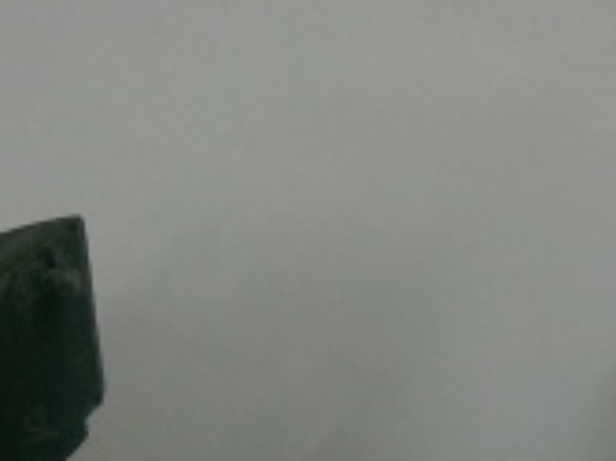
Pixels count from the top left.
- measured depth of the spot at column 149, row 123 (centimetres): 17.6
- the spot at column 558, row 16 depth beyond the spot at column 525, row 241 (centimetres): 3.5
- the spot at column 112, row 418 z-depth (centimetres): 14.0
